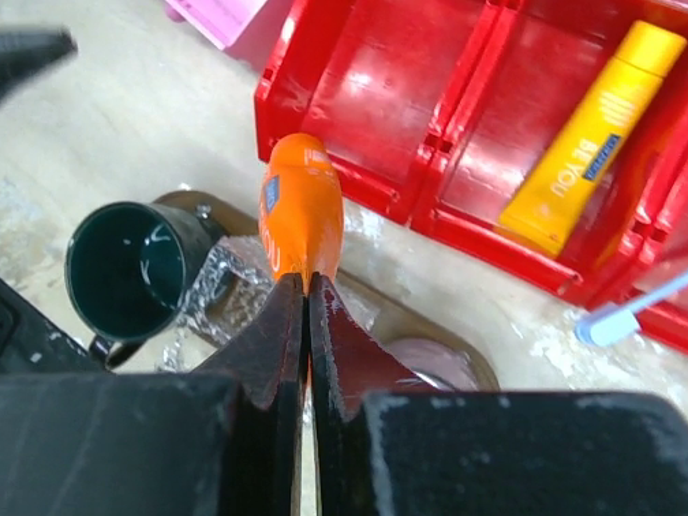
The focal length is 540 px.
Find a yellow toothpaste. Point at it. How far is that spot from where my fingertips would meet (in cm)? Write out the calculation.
Where the fingertips would meet: at (307, 286), depth ≈ 14.9 cm
Yellow toothpaste: at (542, 213), depth ≈ 35.6 cm
Ahead = object depth - fingertip depth = 35.6 - 14.9 = 20.7 cm
Right of the fingertips ≈ 15.4 cm
Down from the fingertips ≈ -2.3 cm
Distance = √(ahead² + right² + down²) = √(20.7² + 15.4² + (-2.3)²) = 25.9 cm
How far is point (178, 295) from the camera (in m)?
0.410
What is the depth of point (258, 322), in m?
0.104
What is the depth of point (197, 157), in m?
0.445
